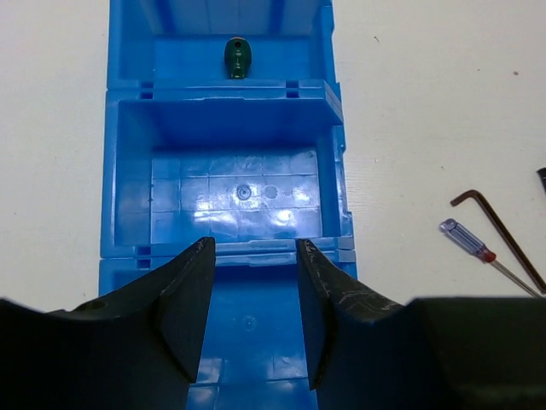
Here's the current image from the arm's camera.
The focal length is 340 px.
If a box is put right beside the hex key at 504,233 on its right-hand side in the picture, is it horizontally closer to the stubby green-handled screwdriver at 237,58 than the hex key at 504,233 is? no
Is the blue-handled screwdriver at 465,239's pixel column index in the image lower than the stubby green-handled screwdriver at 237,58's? no
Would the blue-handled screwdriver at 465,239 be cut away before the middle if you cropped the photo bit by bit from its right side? yes
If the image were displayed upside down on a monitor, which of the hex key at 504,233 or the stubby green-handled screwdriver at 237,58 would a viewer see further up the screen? the hex key
